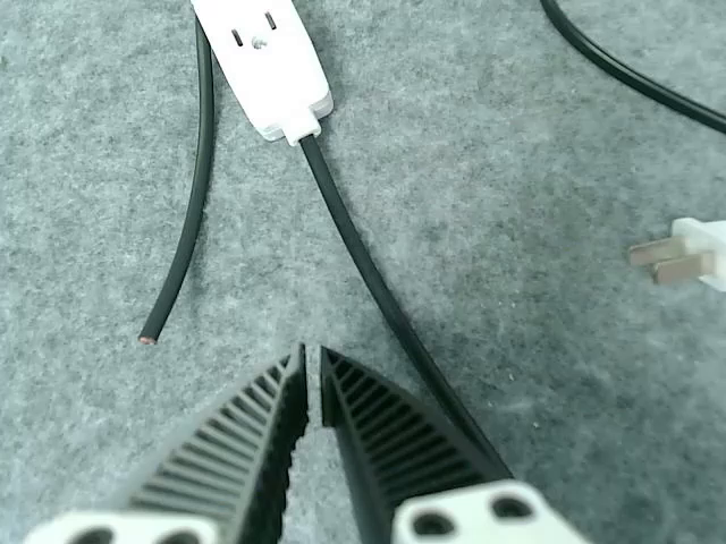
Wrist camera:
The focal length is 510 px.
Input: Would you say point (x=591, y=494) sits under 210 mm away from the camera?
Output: Yes.
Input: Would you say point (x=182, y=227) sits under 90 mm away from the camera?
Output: No.
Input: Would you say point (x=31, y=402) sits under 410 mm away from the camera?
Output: Yes.
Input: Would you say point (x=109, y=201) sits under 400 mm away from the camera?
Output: Yes.
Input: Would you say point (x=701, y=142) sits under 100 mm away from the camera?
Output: No.
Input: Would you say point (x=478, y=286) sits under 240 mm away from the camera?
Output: Yes.
